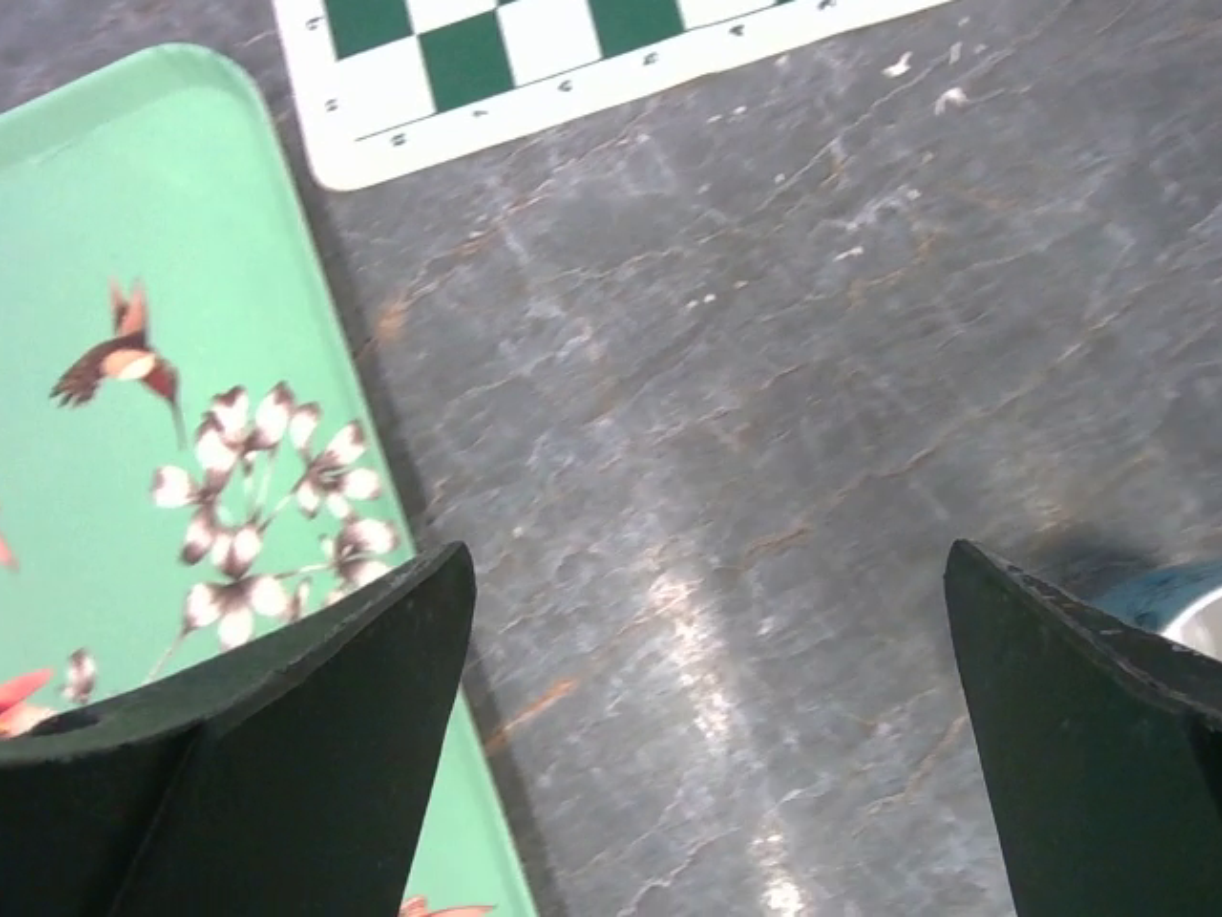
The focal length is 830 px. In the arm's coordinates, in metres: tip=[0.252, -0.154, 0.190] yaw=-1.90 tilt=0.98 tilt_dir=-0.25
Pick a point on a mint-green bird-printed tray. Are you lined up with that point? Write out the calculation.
Mint-green bird-printed tray: at (125, 539)
Going straight down, the gripper lands at: (765, 549)
Error right in the image ≈ -0.272 m
Error up in the image ≈ 0.004 m
Image right, in the arm's axes = (cos(yaw), sin(yaw)) = (cos(-1.90), sin(-1.90)) = (-0.323, -0.946)
Image up, in the arm's axes = (-sin(yaw), cos(yaw)) = (0.946, -0.323)
Move = error right × image right + error up × image up = -0.272 × (-0.323, -0.946) + 0.004 × (0.946, -0.323) = (0.092, 0.256) m
New position = tip + move = (0.252, -0.154) + (0.092, 0.256) = (0.344, 0.102) m
Length of the move = √(0.092² + 0.256²) = 0.272 m
Lined up (within 0.02 m)? 0.272 ≥ 0.02, so no
